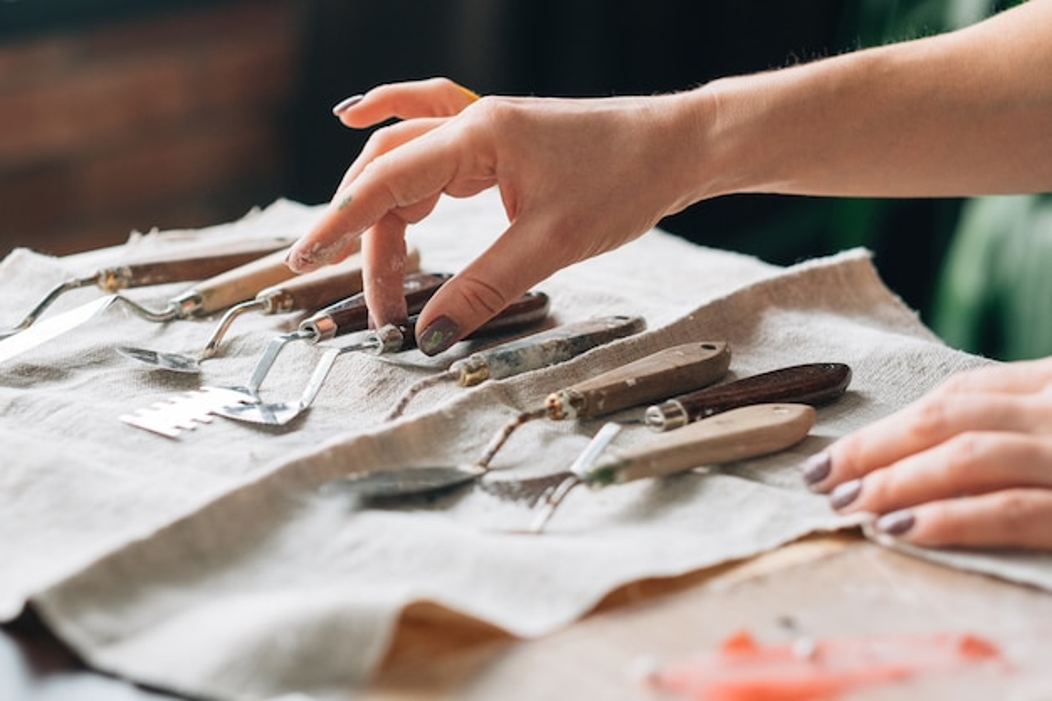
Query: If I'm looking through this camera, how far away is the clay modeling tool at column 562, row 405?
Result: 931 millimetres
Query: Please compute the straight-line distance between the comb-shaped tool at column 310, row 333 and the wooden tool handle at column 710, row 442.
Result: 222 millimetres
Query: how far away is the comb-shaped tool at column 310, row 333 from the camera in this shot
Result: 1028 millimetres
